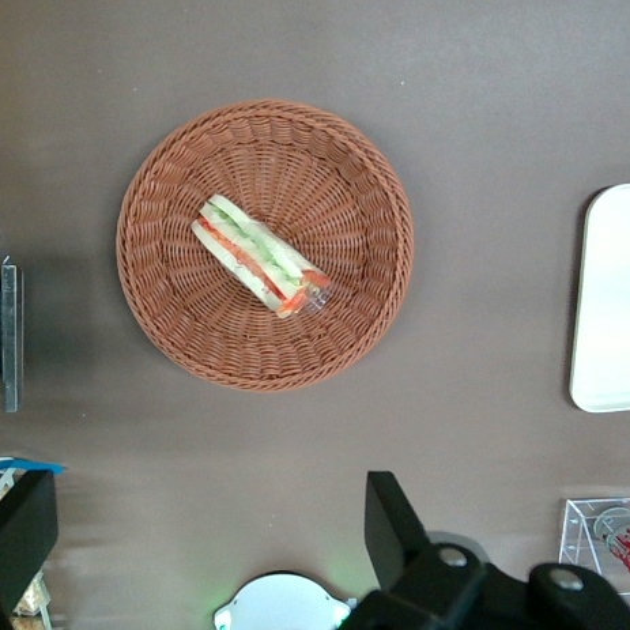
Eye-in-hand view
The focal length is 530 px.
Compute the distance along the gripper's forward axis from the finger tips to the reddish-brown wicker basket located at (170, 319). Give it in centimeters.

40.8 centimetres in the pointing direction.

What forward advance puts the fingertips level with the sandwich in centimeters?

Estimated 32.8 centimetres.

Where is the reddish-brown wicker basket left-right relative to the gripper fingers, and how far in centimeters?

About 7.5 centimetres to the left, I think.

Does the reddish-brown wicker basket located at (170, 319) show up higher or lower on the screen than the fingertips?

The reddish-brown wicker basket located at (170, 319) is higher in the photo.

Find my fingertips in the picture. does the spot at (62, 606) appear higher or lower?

In the picture, the spot at (62, 606) appears lower than the fingertips.

